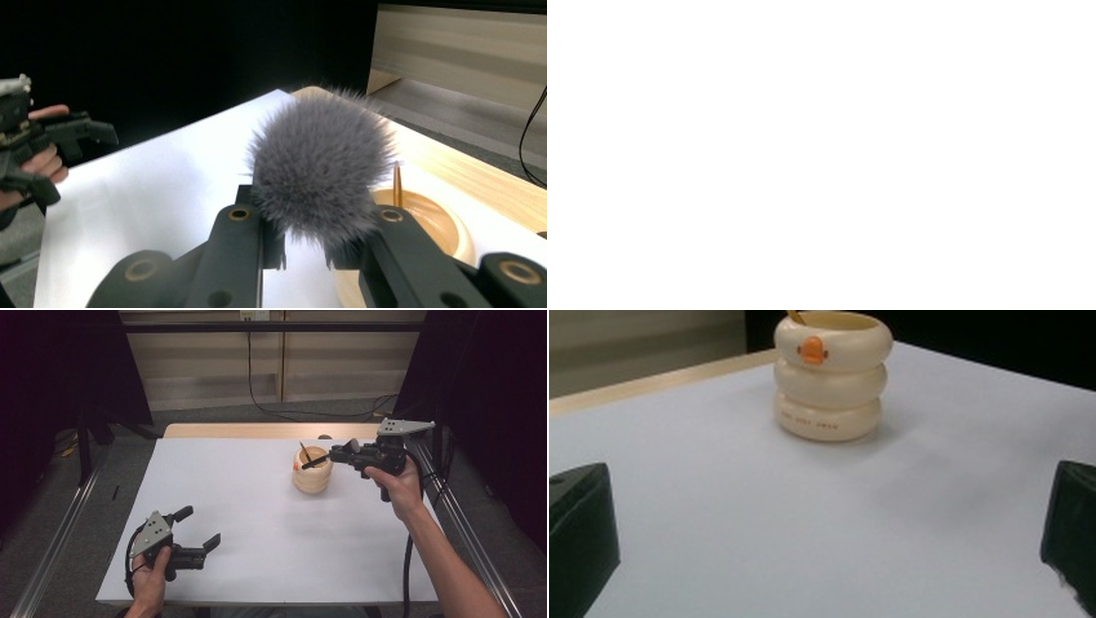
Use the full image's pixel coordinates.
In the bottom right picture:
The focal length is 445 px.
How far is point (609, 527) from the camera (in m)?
0.084
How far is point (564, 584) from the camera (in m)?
0.070
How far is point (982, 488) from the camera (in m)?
0.337
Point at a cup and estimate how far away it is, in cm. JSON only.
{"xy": [833, 376], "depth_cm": 36.2}
